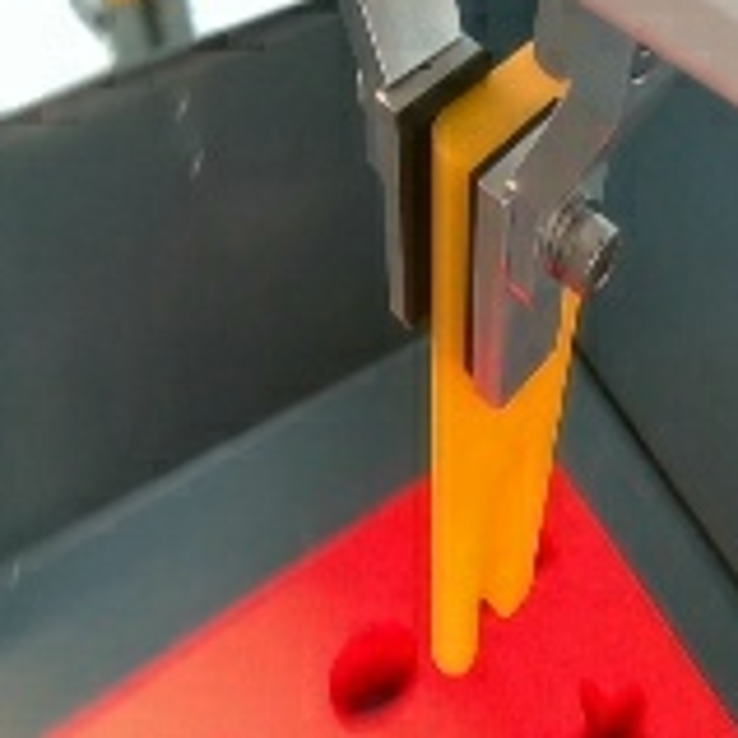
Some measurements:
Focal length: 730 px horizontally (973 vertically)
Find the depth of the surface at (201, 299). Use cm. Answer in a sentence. The distance from the camera to the surface at (201, 299) is 36.6 cm.
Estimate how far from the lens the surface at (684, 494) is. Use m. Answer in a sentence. Along the camera's viewing axis, the surface at (684, 494) is 0.360 m out.
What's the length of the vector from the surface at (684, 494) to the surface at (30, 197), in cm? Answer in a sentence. The estimated distance from the surface at (30, 197) to the surface at (684, 494) is 32.2 cm.
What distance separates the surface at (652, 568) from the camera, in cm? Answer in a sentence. The distance between the lens and the surface at (652, 568) is 34.5 cm.
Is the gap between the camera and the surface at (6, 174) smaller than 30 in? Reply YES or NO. YES
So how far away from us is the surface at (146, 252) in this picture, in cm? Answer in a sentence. The camera sees the surface at (146, 252) at a depth of 34.6 cm.
